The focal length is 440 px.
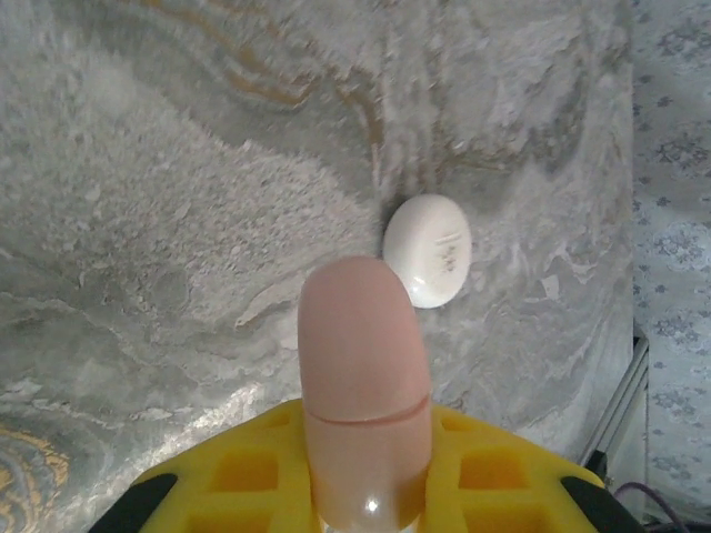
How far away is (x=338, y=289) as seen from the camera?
2.69 inches

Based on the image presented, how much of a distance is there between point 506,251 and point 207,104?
19.9 centimetres

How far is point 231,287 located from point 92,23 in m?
0.077

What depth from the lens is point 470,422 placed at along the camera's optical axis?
0.253 ft

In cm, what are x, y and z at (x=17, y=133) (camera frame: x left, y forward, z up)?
(7.7, 9.7, 3.0)

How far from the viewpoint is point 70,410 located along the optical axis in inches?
4.28

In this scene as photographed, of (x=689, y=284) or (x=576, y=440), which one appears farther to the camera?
(x=689, y=284)

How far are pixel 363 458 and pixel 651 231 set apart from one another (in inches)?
23.93

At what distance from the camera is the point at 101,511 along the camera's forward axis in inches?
4.56

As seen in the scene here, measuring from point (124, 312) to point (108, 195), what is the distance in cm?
3.1

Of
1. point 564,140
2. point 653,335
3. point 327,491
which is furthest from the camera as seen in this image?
point 653,335

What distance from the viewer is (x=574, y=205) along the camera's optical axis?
1.139 feet

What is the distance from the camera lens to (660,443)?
63.3cm

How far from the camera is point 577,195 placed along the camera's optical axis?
1.139 ft

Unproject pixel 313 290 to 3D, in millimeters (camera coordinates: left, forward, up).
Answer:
(8, 71, -4)

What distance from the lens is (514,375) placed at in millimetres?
294

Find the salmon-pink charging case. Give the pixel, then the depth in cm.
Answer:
[361, 368], 6.1 cm

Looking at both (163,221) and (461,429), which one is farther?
(163,221)
